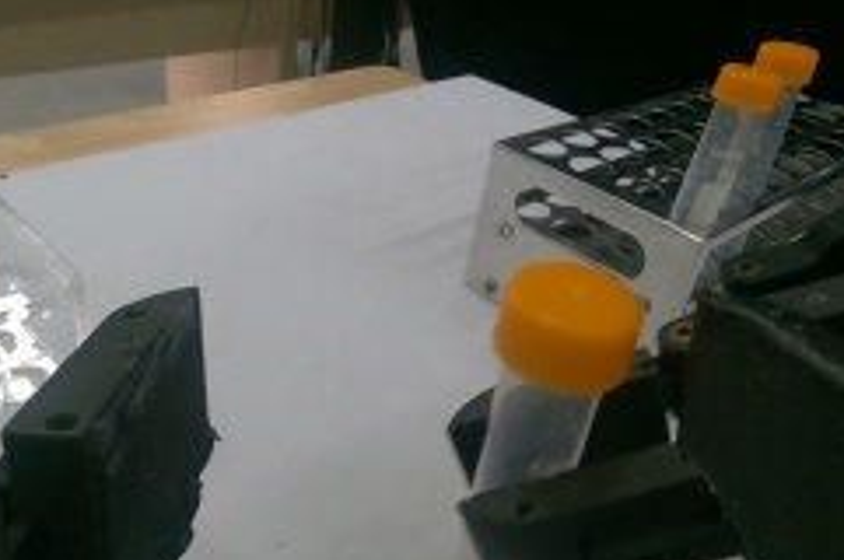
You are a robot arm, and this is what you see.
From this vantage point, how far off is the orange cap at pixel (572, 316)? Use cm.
Measured from the camera, the orange cap at pixel (572, 316) is 11.0 centimeters away.
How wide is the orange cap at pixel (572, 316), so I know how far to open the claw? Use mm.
The breadth of the orange cap at pixel (572, 316) is about 20 millimeters.
